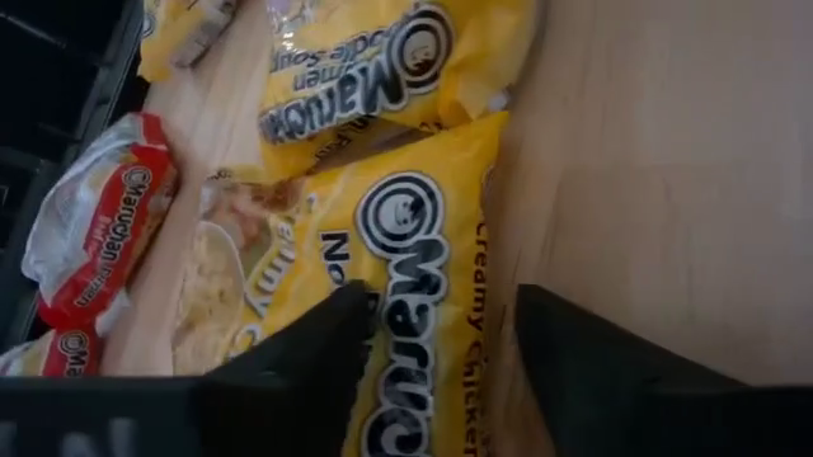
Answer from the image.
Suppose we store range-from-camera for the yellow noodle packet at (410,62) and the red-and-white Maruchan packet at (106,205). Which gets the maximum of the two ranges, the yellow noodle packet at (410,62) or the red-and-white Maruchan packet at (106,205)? the red-and-white Maruchan packet
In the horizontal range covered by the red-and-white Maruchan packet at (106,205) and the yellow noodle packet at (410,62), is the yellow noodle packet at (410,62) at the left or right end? right
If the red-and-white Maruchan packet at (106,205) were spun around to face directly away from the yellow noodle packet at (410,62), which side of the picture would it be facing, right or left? left
